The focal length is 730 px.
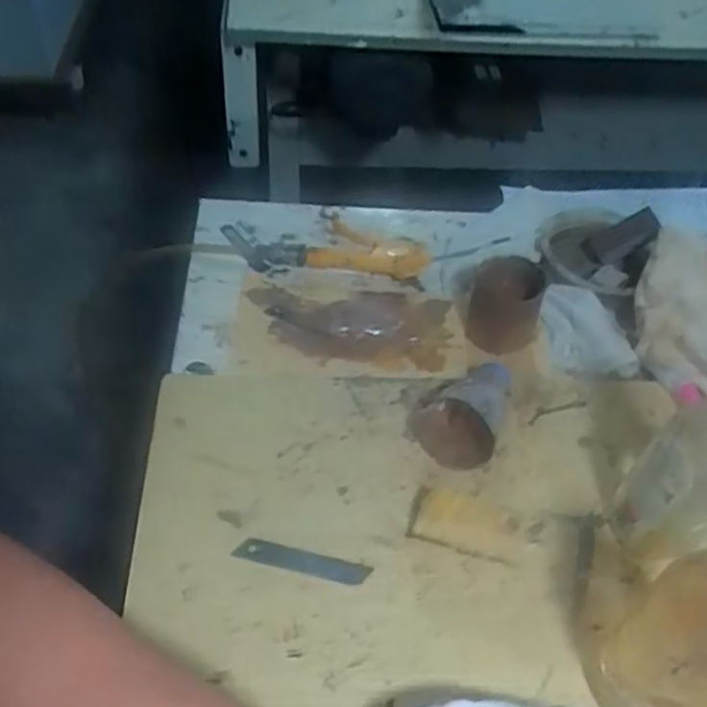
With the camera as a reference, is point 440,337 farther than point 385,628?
Yes

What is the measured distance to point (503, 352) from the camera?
692 millimetres

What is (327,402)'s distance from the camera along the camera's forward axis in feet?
2.08

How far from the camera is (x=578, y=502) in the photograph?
1.936ft

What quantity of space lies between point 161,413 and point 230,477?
0.10 m

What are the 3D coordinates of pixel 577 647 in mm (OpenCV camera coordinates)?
(159, 208, 515)

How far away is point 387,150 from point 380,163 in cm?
11.4

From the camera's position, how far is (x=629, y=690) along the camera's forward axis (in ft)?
1.48

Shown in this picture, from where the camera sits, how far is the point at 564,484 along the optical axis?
23.66 inches

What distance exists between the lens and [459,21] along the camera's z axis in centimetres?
109.6

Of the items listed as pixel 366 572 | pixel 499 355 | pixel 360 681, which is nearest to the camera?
pixel 360 681

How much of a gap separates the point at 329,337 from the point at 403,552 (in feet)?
0.74

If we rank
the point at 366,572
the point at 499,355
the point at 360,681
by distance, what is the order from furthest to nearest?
1. the point at 499,355
2. the point at 366,572
3. the point at 360,681

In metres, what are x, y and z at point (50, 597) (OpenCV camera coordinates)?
(-0.144, 0.116, 0.347)

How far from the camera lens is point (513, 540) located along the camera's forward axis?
1.742 feet

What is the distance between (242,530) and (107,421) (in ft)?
3.93

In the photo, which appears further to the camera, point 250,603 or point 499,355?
point 499,355

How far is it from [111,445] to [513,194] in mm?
1153

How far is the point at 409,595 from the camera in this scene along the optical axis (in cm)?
53.2

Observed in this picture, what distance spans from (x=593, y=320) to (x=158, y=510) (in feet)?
1.45

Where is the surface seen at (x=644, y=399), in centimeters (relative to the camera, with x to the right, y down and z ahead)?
(25.9, 4.1, 64.8)

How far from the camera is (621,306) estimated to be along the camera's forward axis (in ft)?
2.36

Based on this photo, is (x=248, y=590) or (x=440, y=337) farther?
(x=440, y=337)
